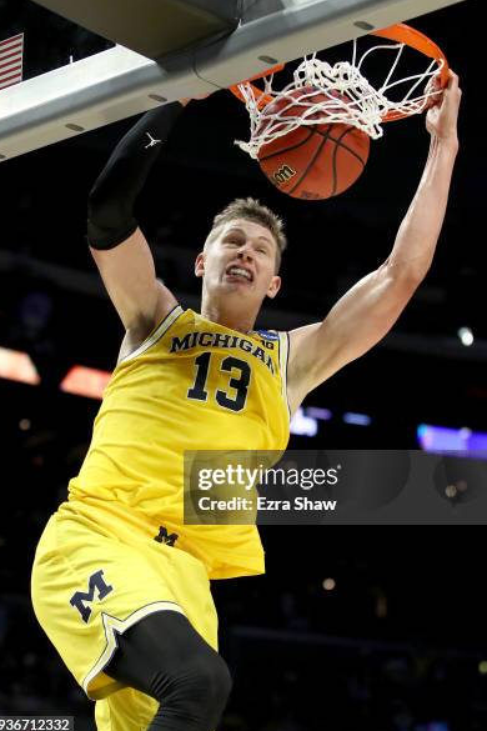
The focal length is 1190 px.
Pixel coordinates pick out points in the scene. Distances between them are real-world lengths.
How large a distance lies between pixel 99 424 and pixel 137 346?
313mm

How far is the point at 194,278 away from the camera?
50.6ft

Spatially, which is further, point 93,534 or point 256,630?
point 256,630

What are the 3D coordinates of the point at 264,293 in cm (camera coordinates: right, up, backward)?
(8, 27, -450)

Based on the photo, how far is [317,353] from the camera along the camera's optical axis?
4406 mm

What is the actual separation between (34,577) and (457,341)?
13.8 metres

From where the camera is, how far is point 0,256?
1490 centimetres

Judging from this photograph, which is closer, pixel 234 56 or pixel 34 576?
pixel 234 56

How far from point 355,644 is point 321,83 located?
11098 millimetres

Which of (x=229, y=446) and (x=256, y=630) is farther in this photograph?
(x=256, y=630)

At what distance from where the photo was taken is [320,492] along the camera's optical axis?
13.2 metres

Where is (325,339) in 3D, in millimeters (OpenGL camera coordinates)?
(302, 97, -4402)

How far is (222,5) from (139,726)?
2173 millimetres

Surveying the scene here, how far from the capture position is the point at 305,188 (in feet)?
14.3

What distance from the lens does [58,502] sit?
14646 mm

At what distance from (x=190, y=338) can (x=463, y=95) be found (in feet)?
29.1

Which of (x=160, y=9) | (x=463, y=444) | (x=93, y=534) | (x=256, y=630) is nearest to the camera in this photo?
(x=160, y=9)

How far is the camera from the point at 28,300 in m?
15.0

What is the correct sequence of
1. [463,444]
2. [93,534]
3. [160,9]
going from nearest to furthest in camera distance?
[160,9]
[93,534]
[463,444]

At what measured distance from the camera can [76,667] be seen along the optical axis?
140 inches

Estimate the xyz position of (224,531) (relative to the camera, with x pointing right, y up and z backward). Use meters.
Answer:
(-0.06, -0.55, -3.94)

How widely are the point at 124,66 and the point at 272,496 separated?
12.3 ft

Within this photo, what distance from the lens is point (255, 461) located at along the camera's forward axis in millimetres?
4056
